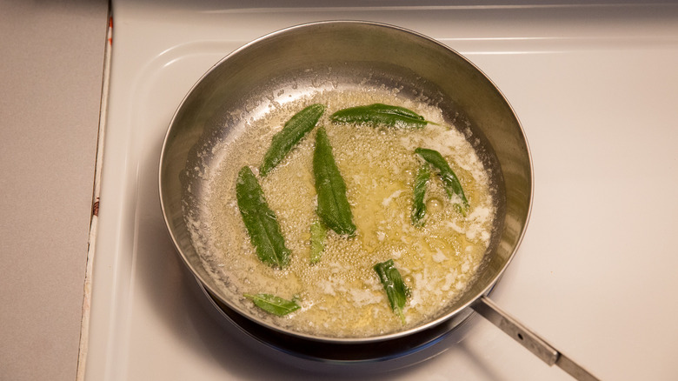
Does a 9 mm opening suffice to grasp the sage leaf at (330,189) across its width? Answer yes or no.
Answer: No.
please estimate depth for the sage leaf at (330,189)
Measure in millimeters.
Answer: 545 mm.
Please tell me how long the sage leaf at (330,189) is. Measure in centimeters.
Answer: 7.0 cm.
